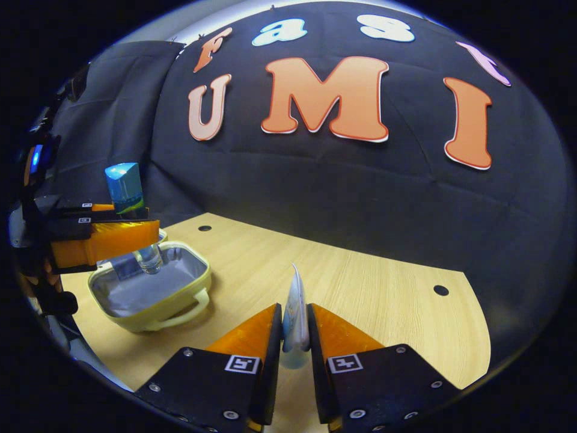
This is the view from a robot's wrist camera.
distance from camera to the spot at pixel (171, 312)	273 mm
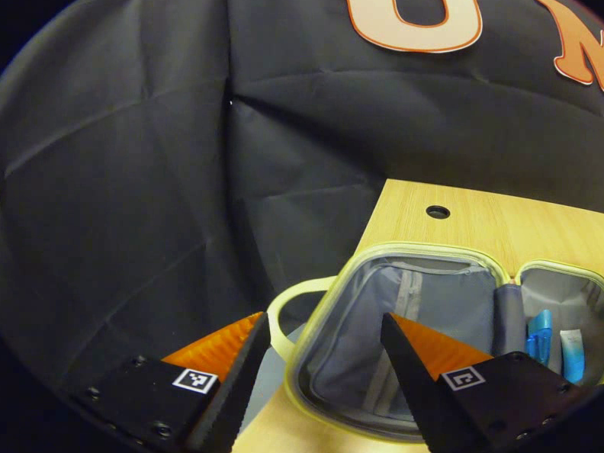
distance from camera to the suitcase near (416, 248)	330 mm
